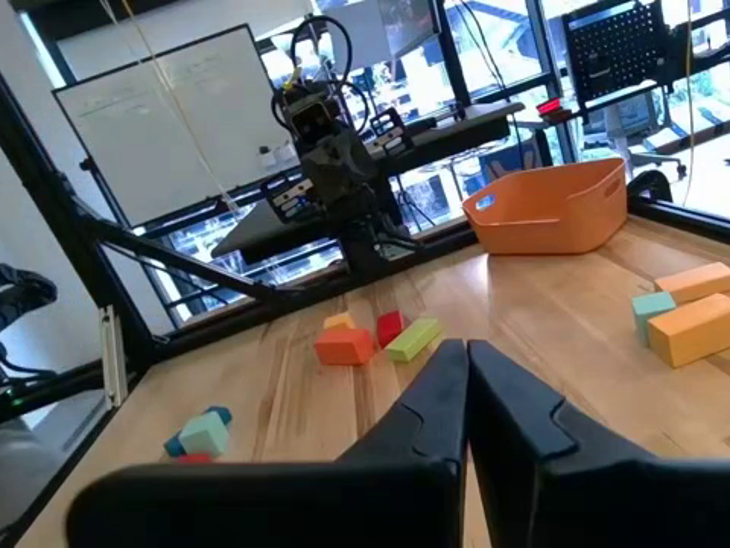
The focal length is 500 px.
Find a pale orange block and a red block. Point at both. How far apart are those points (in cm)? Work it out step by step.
Pale orange block: pixel (698, 329), depth ≈ 35.2 cm
Red block: pixel (391, 321), depth ≈ 56.6 cm
Offset in the image plane ≈ 23.3 cm
Depth offset = 56.6 − 35.2 = 21.4 cm
Distance = √(offset in the image plane² + depth offset²) = √(23.3² + 21.4²) = 31.6 cm
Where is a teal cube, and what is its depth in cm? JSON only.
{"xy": [203, 436], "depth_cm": 44.3}
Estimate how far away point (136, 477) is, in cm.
3.5
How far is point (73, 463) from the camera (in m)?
0.530
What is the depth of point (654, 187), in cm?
67.7
